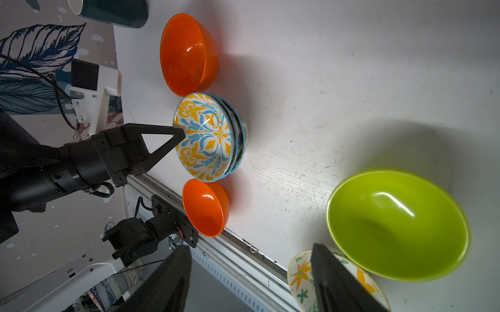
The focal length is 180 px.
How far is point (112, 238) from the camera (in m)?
0.369
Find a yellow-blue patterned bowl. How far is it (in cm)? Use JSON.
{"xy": [205, 151], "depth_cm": 29.2}
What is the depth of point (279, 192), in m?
0.295
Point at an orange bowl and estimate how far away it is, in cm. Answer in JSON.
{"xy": [205, 198], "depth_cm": 37.3}
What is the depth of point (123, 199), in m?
0.669
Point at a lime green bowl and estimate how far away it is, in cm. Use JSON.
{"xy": [398, 226], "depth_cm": 20.3}
